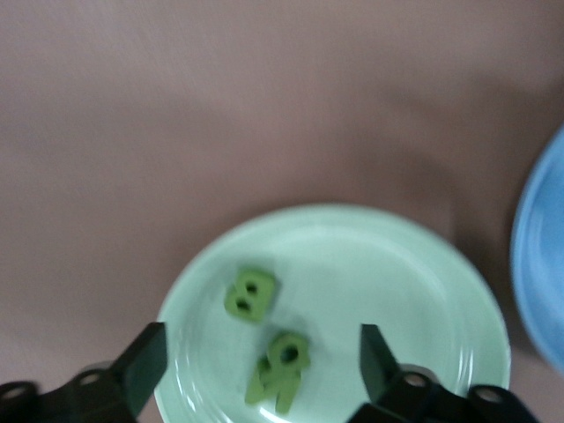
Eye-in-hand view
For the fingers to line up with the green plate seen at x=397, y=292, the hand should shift 8 centimetres to the right.
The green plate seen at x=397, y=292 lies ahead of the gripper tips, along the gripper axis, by 4 centimetres.
